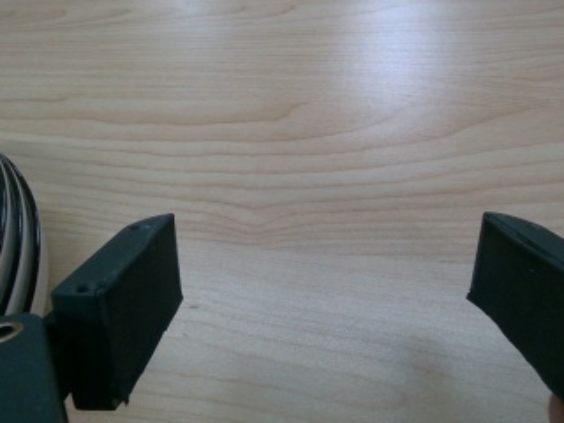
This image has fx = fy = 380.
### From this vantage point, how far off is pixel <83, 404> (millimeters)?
69

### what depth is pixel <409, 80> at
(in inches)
7.8

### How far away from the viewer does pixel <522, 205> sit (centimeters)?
14.9

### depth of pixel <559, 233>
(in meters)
0.140

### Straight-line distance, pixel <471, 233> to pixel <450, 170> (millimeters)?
32

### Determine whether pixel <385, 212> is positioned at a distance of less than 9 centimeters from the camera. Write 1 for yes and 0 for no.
0

